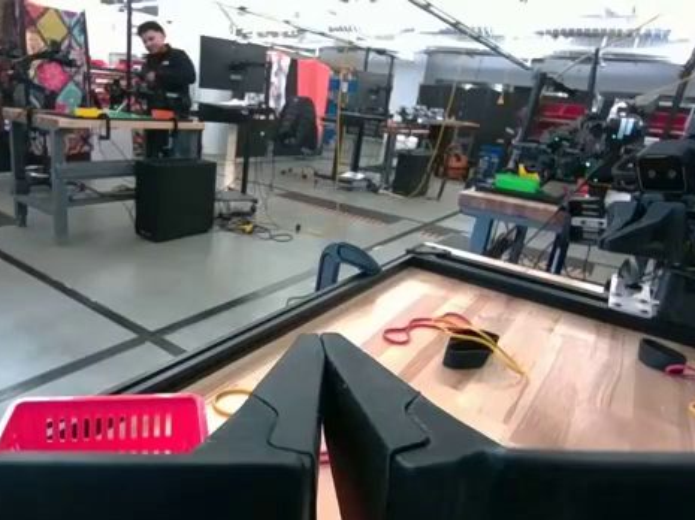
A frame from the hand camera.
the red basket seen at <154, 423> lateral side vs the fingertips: Left
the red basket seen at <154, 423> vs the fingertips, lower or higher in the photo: Lower
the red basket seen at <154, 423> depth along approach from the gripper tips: 0.151 meters
